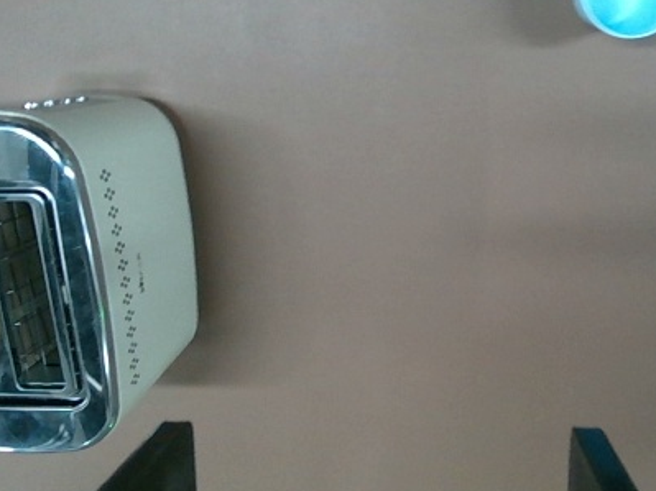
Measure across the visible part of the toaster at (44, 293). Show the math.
Physical span: about 26.2 cm
Edges: (44, 100), (44, 450)
Span in pixels = 450 - 100 = 350 px
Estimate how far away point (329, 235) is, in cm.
59.9
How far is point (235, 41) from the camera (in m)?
0.557
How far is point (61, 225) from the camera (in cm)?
42.8
